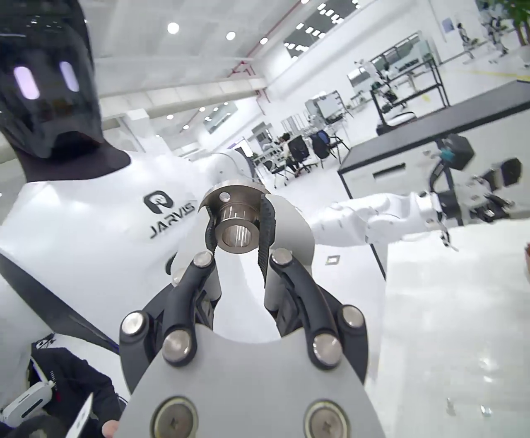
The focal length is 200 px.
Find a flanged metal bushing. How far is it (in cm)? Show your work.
Pixel: (234, 203)
Edge pixels: (224, 249), (238, 181)
Size in pixels = √((238 - 224)² + (249 - 181)²) = 69 px
Real size ≈ 4.8 cm
Distance from the camera = focal length × real size / size in pixels = 200 × 4.8 / 69 = 13.9 cm
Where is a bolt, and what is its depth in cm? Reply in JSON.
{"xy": [133, 323], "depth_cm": 6.8}
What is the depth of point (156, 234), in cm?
23.0
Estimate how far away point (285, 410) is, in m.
0.05
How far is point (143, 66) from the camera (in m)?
3.88
